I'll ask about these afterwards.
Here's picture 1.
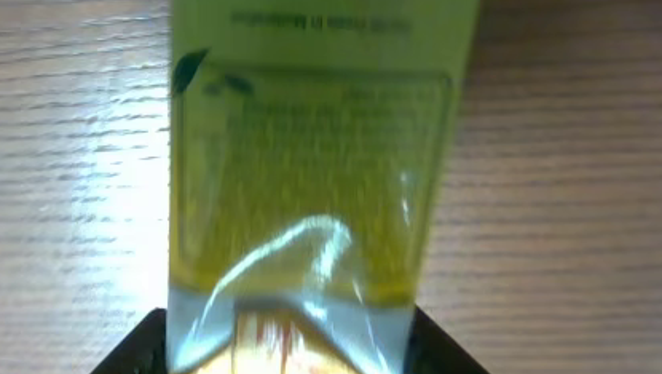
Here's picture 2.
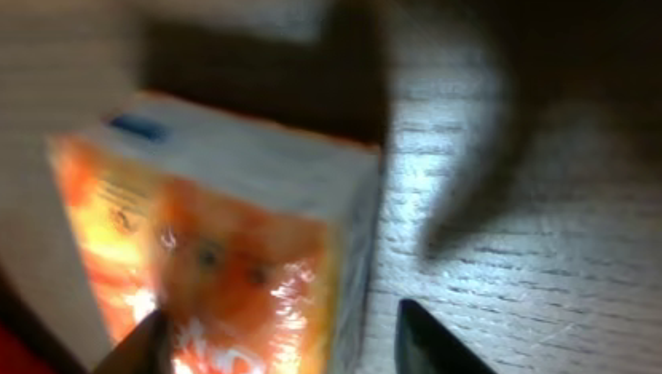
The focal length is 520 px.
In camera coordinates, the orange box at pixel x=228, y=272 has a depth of 7.6 cm.
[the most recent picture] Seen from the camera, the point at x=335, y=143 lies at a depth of 8.9 cm.
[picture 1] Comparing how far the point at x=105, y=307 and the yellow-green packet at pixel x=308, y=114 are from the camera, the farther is the point at x=105, y=307.
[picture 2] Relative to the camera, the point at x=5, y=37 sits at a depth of 9.8 cm.
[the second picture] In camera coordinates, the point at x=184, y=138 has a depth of 8.3 cm.
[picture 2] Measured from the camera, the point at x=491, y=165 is 8.6 cm away.
